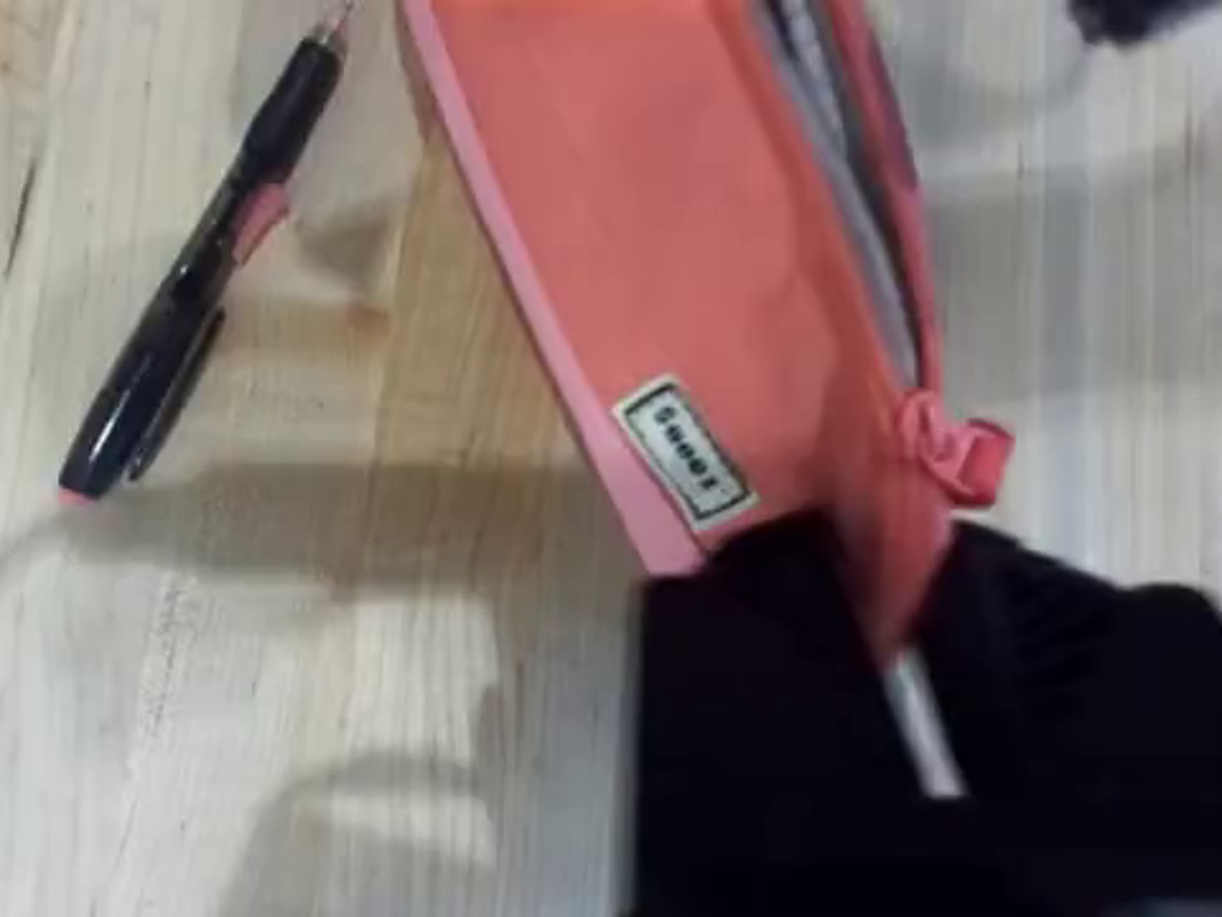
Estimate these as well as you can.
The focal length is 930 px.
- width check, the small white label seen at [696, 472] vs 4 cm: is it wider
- no
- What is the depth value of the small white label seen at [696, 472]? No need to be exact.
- 20 cm
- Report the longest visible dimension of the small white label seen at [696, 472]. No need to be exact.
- 3 cm
